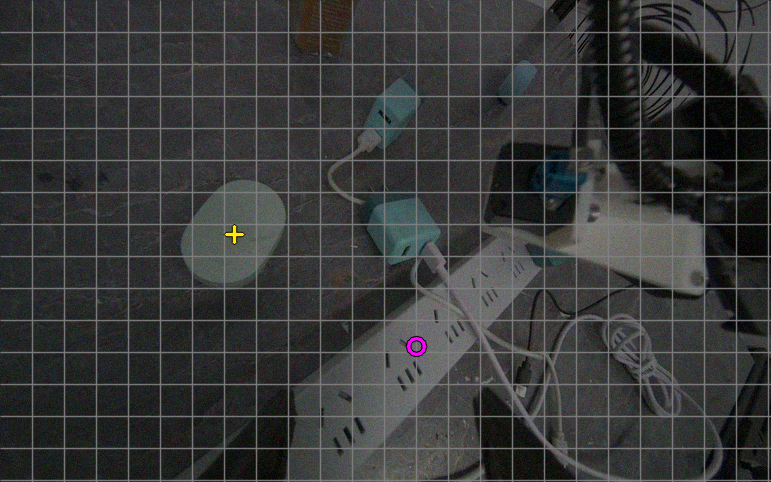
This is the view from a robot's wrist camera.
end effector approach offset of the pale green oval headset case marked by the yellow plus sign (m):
0.066
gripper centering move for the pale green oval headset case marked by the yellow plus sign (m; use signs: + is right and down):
(-0.078, -0.029)
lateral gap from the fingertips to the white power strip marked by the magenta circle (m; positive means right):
0.020
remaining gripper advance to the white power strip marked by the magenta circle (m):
0.053
